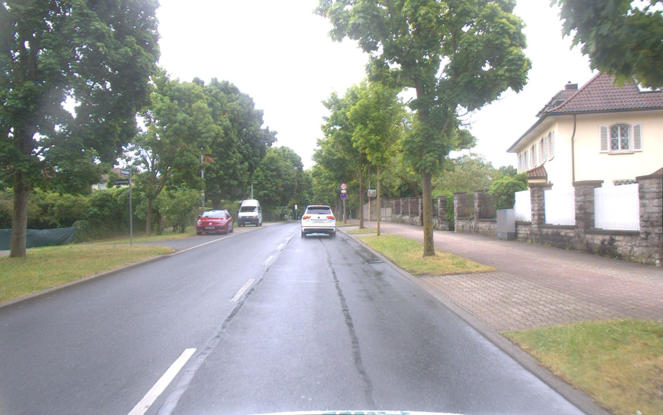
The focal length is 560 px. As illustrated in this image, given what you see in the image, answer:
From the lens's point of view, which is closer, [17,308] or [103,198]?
[17,308]

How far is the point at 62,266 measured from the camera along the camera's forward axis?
13.6m

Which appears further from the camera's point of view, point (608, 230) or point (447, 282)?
point (608, 230)

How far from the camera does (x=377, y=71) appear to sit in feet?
51.5

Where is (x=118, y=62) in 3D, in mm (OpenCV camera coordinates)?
(-6543, -4040, 16718)

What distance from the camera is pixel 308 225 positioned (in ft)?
92.8

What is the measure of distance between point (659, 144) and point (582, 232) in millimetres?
20211

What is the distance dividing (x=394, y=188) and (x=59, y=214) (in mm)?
32884

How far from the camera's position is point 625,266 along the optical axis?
1156cm

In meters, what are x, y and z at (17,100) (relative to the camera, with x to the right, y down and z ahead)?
(-8.56, -2.64, 14.92)

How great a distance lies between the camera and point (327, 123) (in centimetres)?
3634

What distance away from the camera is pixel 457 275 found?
37.7ft

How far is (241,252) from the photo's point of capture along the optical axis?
59.2 feet

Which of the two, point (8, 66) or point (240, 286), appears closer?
point (240, 286)

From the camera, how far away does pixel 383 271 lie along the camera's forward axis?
12895 mm

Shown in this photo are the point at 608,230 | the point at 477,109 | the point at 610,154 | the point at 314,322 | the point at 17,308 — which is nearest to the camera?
the point at 314,322

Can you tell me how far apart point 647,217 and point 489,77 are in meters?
4.90

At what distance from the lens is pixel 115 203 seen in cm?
3561

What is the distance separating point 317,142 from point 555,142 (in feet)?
112

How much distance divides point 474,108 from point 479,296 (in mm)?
7077

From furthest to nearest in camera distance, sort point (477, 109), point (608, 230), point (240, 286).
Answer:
point (477, 109)
point (608, 230)
point (240, 286)

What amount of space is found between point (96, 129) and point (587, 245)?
14.7 metres

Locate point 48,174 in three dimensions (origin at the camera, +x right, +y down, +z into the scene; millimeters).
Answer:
(-8609, -856, 16625)
